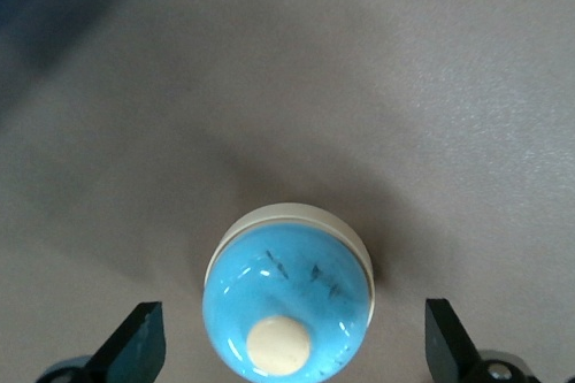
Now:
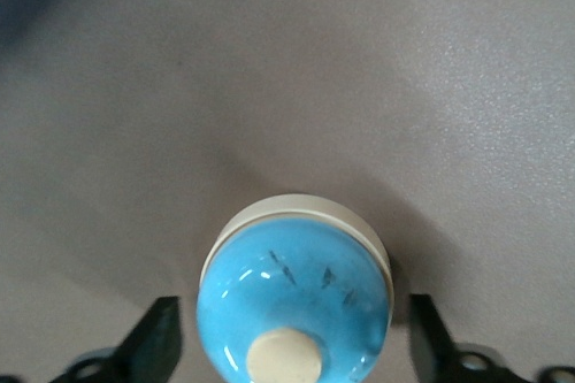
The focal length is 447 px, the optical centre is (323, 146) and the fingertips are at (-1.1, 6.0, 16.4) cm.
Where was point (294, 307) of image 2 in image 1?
[286, 298]
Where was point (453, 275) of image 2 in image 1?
[426, 272]
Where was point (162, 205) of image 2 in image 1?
[172, 211]
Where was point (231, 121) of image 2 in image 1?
[233, 138]
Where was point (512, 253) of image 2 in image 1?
[478, 254]
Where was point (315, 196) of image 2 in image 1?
[305, 204]
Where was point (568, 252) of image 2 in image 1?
[527, 253]
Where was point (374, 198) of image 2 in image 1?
[358, 203]
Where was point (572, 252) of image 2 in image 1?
[530, 253]
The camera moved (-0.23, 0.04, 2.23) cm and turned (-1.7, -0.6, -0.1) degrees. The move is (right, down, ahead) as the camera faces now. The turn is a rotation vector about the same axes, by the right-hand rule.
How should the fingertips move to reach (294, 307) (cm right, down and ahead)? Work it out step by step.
Match in image 1: (286, 298)
Lens distortion: small
Corrected for the turn = (286, 298) rotated by (1.7, 0.6, 0.1) degrees = (291, 283)
Shift in y = 283 − 307 = -24 px
Pixels from centre = 283 − 146 = 137 px
Depth = (focal length × move down − pixels from centre × move ahead) / shift = (447 × 0.04 − 137 × 2.23) / (-24) = (17.88 − 305.51) / (-24) = -287.63 / (-24) = 12.0 cm
Right of the camera = (x − centre x) × depth / focal length = (294 − 323) × 12.0 / 447 = -0.8 cm
Down from the camera = (y − centre y) × depth / focal length = (307 − 146) × 12.0 / 447 = 4.3 cm
Offset = (right, down, depth) − fingertips = (-0.8, 4.3, 12.0) − (-1.1, 6.0, 16.4) = (0.3, -1.7, -4.4) cm
Between the fingers? no
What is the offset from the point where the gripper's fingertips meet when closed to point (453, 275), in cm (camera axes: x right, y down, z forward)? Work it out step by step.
Match in image 1: (426, 272)
Lens distortion: small
Corrected for the turn = (426, 272) rotated by (1.7, 0.6, 0.1) degrees = (430, 258)
Shift in x = 430 − 453 = -23 px
Pixels from centre = 430 − 323 = 107 px
Depth = (focal length × move right − pixels from centre × move ahead) / shift = (447 × (-0.23) − 107 × 2.23) / (-23) = (-102.81 − 238.61) / (-23) = -341.42 / (-23) = 14.8 cm
Right of the camera = (x − centre x) × depth / focal length = (453 − 323) × 14.8 / 447 = 4.3 cm
Down from the camera = (y − centre y) × depth / focal length = (275 − 146) × 14.8 / 447 = 4.3 cm
Offset = (right, down, depth) − fingertips = (4.3, 4.3, 14.8) − (-1.1, 6.0, 16.4) = (5.4, -1.7, -1.6) cm
Between the fingers? no
